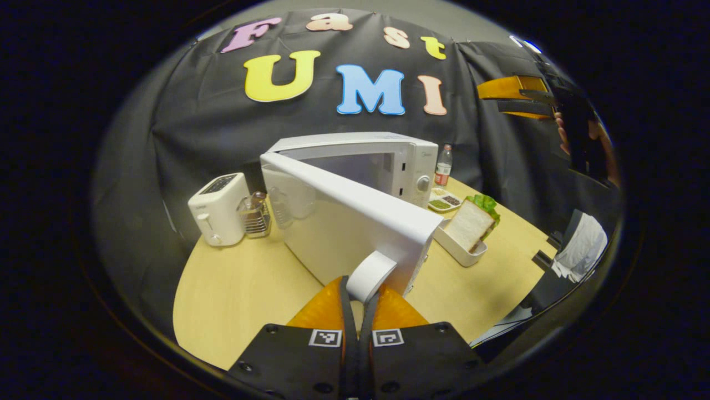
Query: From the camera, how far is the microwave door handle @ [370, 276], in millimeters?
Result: 110 millimeters
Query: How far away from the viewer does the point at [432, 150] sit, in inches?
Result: 17.3 inches
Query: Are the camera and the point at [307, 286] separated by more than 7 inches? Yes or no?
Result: yes
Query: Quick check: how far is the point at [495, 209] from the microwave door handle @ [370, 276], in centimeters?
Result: 80.2 centimeters
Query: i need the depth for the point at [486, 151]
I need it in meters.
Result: 0.902 meters
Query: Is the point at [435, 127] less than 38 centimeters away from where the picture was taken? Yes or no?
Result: no
